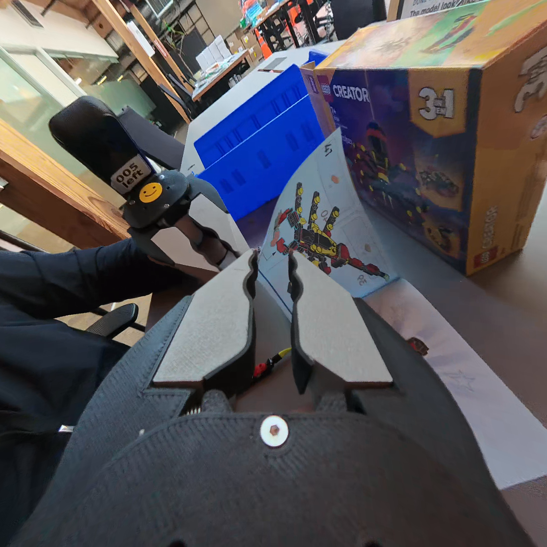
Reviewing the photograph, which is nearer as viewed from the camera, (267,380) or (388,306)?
(388,306)

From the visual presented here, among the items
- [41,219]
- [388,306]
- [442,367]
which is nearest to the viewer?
[442,367]

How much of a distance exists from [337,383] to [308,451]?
0.021 meters

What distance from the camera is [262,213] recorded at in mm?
382

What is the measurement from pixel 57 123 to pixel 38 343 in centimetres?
31.4

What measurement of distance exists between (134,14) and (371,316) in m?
7.621

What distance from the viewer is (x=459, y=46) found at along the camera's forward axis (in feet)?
0.317

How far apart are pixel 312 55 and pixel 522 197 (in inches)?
16.50

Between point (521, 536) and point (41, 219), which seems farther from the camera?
point (41, 219)

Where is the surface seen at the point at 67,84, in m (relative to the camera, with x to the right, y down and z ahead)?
(-3.273, -3.011, 3.650)

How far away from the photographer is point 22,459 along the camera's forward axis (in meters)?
0.244

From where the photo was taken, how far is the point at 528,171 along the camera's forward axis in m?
0.119

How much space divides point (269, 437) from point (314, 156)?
142 millimetres

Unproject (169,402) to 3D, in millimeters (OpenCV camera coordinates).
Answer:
(-27, 33, 59)

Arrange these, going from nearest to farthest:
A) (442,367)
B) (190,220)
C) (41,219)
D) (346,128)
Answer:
(442,367) < (346,128) < (190,220) < (41,219)

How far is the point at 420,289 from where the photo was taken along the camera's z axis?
0.187 metres

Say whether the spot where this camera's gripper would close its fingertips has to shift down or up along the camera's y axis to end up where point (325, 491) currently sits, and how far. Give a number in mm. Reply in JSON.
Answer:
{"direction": "down", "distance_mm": 54}

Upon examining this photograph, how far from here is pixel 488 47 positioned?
0.086 meters

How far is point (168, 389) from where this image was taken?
6.2 centimetres

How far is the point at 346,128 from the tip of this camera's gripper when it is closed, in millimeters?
138

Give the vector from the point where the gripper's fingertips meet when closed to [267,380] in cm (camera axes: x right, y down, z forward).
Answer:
(-0.5, 11.3, 5.9)

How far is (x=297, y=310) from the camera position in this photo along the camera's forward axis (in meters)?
0.089

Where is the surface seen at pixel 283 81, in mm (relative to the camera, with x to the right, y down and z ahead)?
(19, -358, 427)

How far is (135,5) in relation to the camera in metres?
4.833

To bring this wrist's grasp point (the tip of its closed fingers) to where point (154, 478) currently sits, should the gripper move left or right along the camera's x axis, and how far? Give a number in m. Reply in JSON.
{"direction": "left", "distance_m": 0.022}

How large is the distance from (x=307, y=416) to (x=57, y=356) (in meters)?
0.422

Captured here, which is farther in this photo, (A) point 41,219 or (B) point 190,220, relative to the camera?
(A) point 41,219
